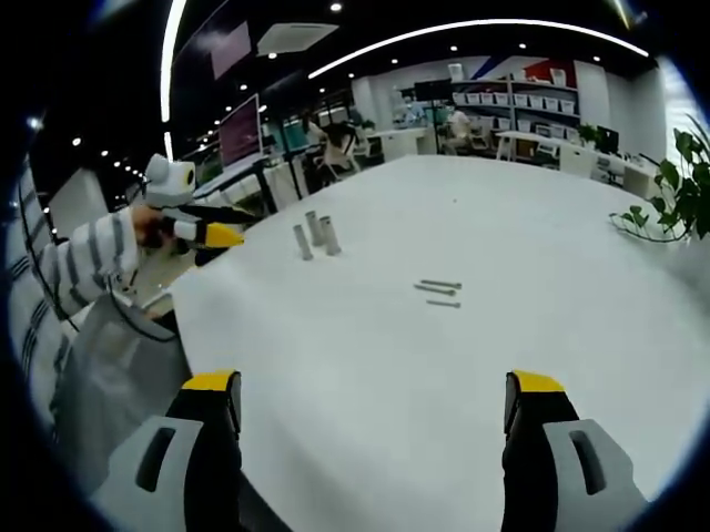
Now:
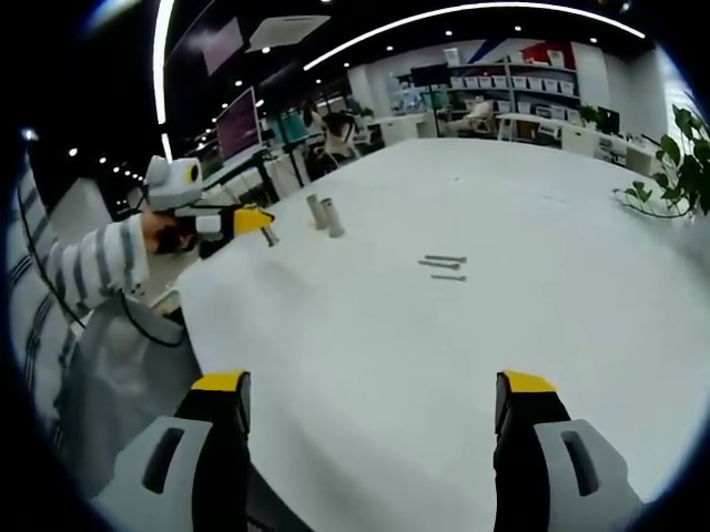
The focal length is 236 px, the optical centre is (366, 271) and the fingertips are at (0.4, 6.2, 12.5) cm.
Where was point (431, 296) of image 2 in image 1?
[426, 321]
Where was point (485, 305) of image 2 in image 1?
[478, 331]
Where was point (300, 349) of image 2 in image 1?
[294, 364]
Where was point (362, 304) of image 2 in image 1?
[356, 326]
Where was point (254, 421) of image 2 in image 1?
[245, 422]
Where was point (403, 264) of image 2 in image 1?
[398, 287]
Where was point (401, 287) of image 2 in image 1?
[396, 311]
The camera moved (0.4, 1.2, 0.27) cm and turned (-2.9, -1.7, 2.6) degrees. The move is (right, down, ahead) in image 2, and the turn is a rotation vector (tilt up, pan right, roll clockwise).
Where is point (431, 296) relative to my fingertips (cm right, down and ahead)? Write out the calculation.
Match in image 1: (426, 321)
Lens distortion: too large to triangulate
Depth ≈ 24.0 cm
Right of the camera ≈ 6.9 cm
Down from the camera ≈ 2.6 cm
From the fingertips = (right, down, depth) - fingertips = (6.9, 2.6, 24.0) - (0.4, 6.2, 12.5) = (6.5, -3.6, 11.5) cm
Would closing now pinch that exact spot? no
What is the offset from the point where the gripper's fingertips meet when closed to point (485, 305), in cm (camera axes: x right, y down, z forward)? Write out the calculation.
Match in image 1: (478, 331)
Lens distortion: too large to triangulate
Depth ≈ 21.1 cm
Right of the camera ≈ 11.8 cm
Down from the camera ≈ 3.4 cm
From the fingertips = (right, down, depth) - fingertips = (11.8, 3.4, 21.1) - (0.4, 6.2, 12.5) = (11.4, -2.8, 8.6) cm
Would closing now pinch that exact spot? no
